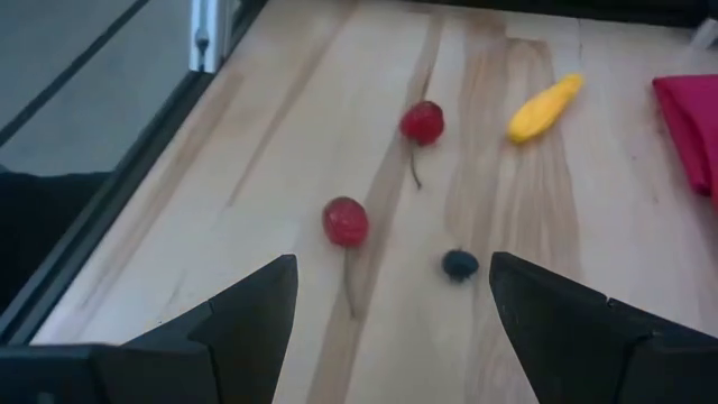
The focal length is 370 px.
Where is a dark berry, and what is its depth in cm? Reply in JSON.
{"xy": [459, 265], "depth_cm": 15.9}
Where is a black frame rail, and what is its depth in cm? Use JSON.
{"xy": [186, 90], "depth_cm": 24.3}
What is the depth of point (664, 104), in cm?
20.3
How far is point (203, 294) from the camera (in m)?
0.169
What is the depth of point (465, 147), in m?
0.203
